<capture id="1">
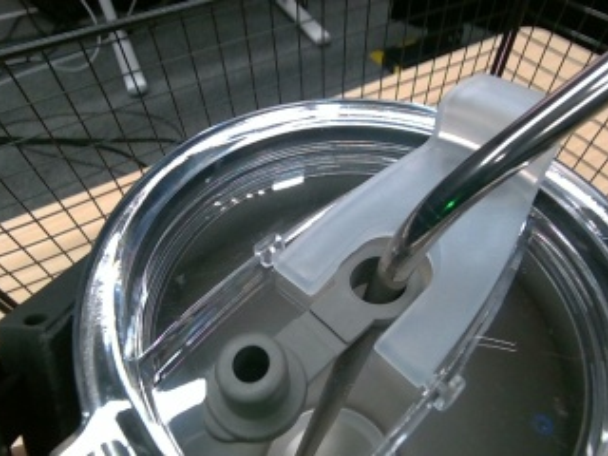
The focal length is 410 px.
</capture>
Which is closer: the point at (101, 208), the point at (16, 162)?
the point at (101, 208)
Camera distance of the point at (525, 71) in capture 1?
roughly 43 cm
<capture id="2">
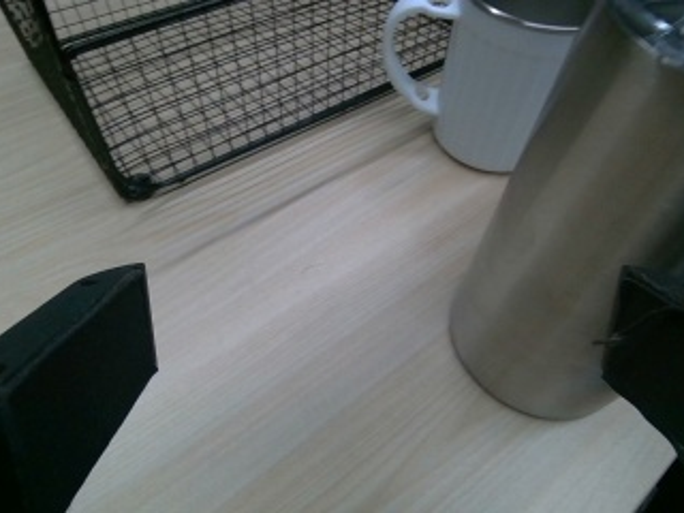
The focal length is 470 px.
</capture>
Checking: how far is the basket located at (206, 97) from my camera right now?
roughly 34 cm
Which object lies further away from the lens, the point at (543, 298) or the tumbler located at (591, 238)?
the point at (543, 298)
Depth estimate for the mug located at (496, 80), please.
roughly 26 cm
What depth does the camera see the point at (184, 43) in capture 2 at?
roughly 39 cm
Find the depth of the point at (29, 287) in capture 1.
roughly 28 cm
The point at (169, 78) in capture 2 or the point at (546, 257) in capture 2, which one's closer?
the point at (546, 257) in capture 2
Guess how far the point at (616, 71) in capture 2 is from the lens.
roughly 11 cm
